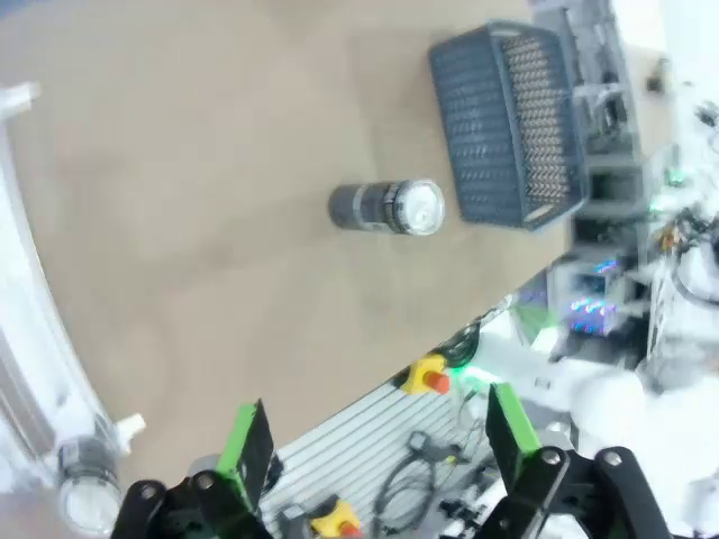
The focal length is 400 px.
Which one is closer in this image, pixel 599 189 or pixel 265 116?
pixel 265 116

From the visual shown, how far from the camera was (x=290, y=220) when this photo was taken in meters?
0.455

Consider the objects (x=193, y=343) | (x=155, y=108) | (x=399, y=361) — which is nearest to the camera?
(x=155, y=108)

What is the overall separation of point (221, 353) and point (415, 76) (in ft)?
1.484

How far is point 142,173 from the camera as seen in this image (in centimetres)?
34.5

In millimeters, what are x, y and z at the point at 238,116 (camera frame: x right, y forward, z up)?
(-138, 394, 187)

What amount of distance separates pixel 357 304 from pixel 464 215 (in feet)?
0.780

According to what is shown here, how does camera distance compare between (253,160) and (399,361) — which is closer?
(253,160)

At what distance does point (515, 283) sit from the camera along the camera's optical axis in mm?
762

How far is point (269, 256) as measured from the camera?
44.5 cm

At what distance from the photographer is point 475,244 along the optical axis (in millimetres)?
665

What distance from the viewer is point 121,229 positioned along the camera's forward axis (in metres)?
0.342

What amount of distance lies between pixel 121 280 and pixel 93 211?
73 millimetres

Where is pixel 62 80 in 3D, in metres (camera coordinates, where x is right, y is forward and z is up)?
(-0.293, 0.272, 0.202)

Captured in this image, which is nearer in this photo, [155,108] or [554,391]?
[155,108]

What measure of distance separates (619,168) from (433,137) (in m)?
2.205

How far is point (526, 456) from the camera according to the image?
0.099 m

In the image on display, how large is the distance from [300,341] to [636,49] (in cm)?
250.3

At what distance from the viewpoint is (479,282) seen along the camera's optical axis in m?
0.688

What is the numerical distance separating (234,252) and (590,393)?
25.45 inches

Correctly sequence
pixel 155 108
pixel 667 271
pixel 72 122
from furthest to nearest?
pixel 667 271
pixel 155 108
pixel 72 122

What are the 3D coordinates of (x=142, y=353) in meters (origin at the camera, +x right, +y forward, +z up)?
(-0.232, 0.372, -0.064)

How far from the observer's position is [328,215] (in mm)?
484
